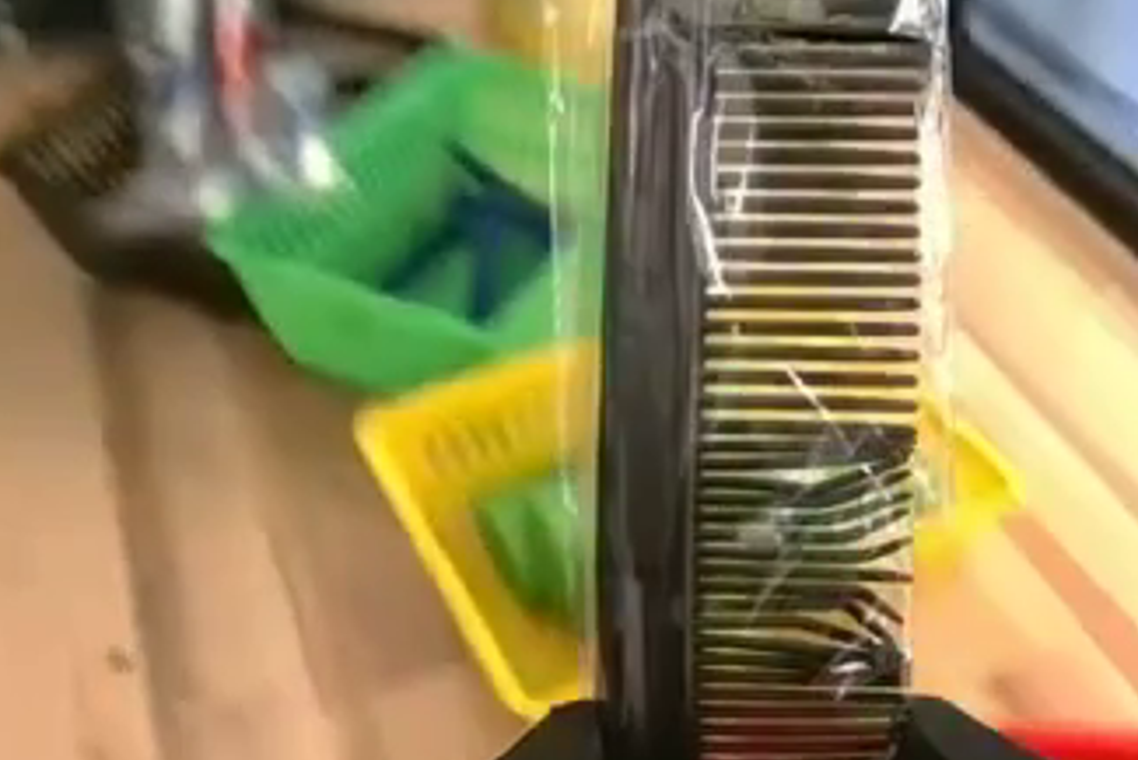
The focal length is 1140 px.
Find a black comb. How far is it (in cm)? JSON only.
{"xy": [768, 302], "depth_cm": 9.8}
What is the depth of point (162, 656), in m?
0.343
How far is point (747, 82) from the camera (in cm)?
9.7
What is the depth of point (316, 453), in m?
0.398
